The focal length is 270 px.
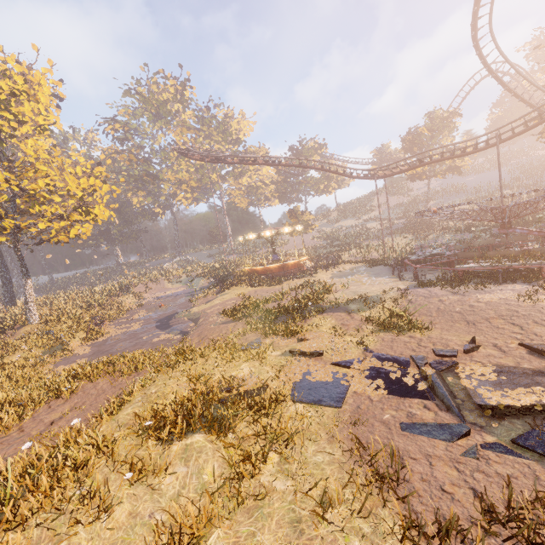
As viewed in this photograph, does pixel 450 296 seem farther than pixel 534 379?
Yes

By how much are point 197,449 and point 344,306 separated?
1001 cm

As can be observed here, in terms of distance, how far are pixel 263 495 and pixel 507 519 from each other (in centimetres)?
345

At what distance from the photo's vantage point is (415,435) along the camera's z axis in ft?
17.5

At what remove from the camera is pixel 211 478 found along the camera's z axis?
5.13m

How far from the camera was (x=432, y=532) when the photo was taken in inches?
145

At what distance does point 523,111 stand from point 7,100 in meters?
84.6

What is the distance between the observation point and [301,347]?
32.0ft

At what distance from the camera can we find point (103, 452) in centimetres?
564

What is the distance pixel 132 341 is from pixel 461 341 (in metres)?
16.6

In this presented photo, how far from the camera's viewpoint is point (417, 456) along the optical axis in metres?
4.88

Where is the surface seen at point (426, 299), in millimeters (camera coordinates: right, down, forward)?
(7108, 1240, 12602)

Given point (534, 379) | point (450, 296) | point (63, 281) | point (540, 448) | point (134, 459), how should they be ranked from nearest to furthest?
point (540, 448) → point (134, 459) → point (534, 379) → point (450, 296) → point (63, 281)

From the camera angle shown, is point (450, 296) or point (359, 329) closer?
point (359, 329)

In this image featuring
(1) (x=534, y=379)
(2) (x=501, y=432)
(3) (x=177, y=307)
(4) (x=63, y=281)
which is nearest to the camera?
(2) (x=501, y=432)

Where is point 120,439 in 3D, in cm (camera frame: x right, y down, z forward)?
(-319, 351, 571)

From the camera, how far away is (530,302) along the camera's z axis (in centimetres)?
974

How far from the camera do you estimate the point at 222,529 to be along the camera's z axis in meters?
4.11

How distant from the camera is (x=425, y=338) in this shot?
368 inches

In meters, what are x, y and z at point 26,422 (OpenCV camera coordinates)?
(-7.18, 4.40, 7.97)

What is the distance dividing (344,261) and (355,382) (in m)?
25.2

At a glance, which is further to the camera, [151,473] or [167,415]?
[167,415]

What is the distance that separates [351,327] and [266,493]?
7.49 m
